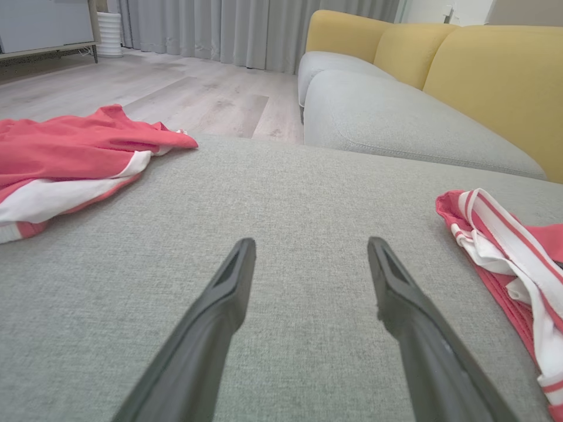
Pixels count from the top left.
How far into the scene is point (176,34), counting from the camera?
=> 3.39m
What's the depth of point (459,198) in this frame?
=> 0.23m
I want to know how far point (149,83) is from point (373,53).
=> 1.86m
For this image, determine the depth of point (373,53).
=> 2.52m
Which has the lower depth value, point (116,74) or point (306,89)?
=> point (306,89)
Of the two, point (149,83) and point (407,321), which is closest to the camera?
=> point (407,321)
